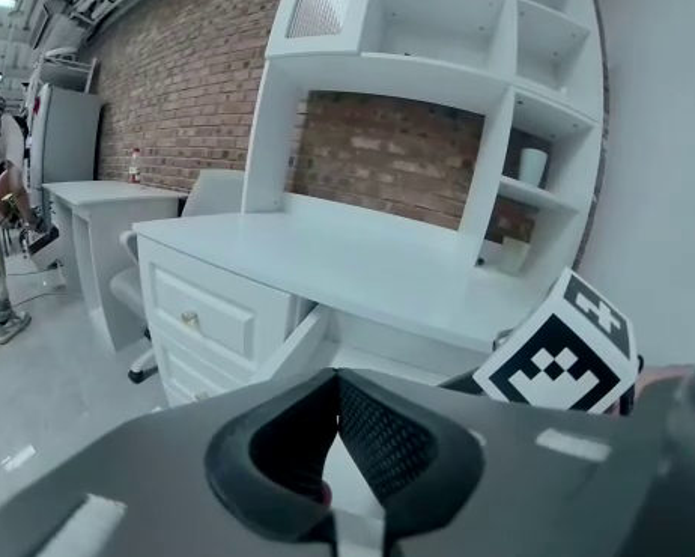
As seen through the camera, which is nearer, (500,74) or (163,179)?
(500,74)

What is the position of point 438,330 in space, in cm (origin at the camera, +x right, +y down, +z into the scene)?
(10.8, 6.3, 26.0)

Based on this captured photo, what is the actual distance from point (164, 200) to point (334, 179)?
0.837 metres

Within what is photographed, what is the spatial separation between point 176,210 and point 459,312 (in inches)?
50.68

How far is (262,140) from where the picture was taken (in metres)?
0.638

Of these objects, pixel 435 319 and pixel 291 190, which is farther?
pixel 291 190

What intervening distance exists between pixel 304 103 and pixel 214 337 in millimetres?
962

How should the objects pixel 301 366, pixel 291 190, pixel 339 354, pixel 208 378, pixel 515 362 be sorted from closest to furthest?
pixel 515 362, pixel 301 366, pixel 339 354, pixel 208 378, pixel 291 190

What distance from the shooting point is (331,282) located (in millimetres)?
320

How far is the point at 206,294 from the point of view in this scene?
0.349 m

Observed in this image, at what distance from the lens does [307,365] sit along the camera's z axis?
0.332m

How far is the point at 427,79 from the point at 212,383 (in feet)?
3.130

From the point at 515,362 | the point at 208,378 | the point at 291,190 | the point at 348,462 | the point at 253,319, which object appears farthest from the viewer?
the point at 291,190

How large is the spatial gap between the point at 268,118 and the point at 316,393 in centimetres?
81.5

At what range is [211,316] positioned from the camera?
35.7 cm

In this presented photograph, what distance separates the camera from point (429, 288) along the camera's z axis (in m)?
0.375

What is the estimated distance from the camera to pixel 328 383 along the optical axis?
98mm

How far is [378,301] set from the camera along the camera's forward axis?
0.956 ft

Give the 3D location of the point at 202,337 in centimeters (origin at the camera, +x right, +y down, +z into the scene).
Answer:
(-27.5, 11.7, 38.4)

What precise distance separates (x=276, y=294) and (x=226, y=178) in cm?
95.9

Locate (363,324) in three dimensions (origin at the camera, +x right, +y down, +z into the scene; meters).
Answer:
(0.027, 0.079, 0.388)

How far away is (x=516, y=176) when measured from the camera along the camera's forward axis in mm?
709

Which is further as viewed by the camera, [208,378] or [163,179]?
[163,179]
